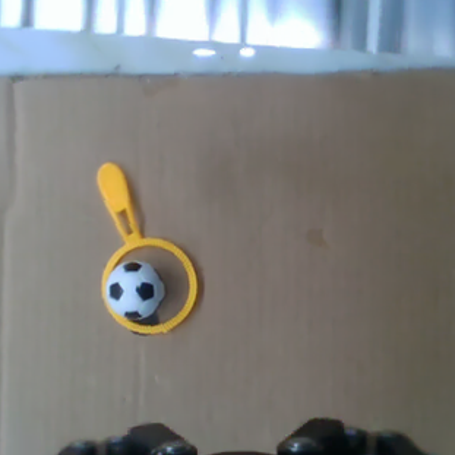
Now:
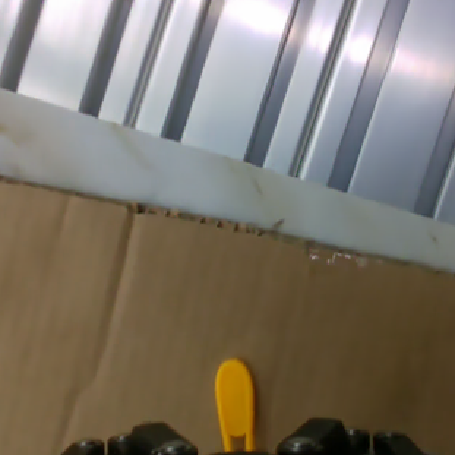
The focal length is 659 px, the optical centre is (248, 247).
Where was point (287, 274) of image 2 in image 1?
[129, 98]
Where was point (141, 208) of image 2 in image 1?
[16, 78]
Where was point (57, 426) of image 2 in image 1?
out of view
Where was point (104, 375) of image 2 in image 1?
[19, 197]
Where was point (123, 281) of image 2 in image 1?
[17, 129]
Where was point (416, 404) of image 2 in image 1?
[235, 164]
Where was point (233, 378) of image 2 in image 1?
[109, 174]
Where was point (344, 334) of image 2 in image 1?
[177, 129]
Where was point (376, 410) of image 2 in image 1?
[210, 174]
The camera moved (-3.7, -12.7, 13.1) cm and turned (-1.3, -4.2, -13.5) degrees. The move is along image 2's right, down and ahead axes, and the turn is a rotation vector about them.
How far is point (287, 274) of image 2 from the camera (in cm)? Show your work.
Match in image 1: (129, 98)
Lens distortion: small
With the camera's turn undone = (129, 98) rotated by (1.3, 4.2, 13.5) degrees = (217, 66)
Shift in y = 66 - 274 = -208 px
Pixels from centre = 66 - 247 = -181 px
Depth = (focal length * move down - pixels from centre * move ahead) / shift = (659 * (-12.7) - (-181) * 13.1) / (-208) = (-8369.3 - (-2371.1)) / (-208) = -5998.2 / (-208) = 28.8 cm
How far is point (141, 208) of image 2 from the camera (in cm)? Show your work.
Match in image 1: (16, 78)
Lens distortion: small
With the camera's turn undone = (16, 78) rotated by (1.3, 4.2, 13.5) degrees = (114, 22)
Shift in y = 22 - 208 = -186 px
Pixels from centre = 22 - 247 = -225 px
Depth = (focal length * move down - pixels from centre * move ahead) / shift = (659 * (-12.7) - (-225) * 13.1) / (-186) = (-8369.3 - (-2947.5)) / (-186) = -5421.8 / (-186) = 29.1 cm
